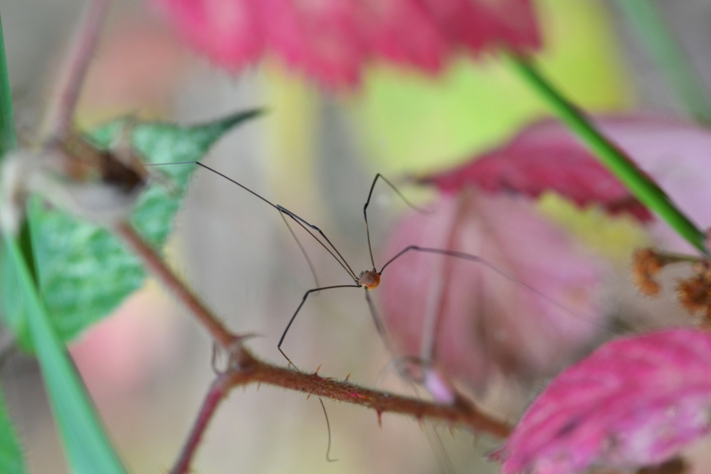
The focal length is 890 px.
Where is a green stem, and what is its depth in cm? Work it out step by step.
Pixel: (610, 154)
Endpoints: (507, 54), (707, 252)
Size in pixels = sqrt((707 - 507)^2 + (252 - 54)^2) = 281 px
True size: about 4.4 cm
Depth = focal length * true size / size in pixels = 890 * 4.4 / 281 = 13.9 cm
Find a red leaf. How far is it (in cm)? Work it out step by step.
Pixel: (485, 294)
Endpoints: (389, 266), (601, 319)
Size in pixels = sqrt((601 - 389)^2 + (319 - 266)^2) = 219 px
True size: about 4.9 cm
Depth = focal length * true size / size in pixels = 890 * 4.9 / 219 = 19.9 cm
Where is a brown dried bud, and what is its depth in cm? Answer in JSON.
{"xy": [647, 270], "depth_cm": 14.4}
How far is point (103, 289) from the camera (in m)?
0.16
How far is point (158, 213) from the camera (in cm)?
16.2
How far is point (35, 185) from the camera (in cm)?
13.4
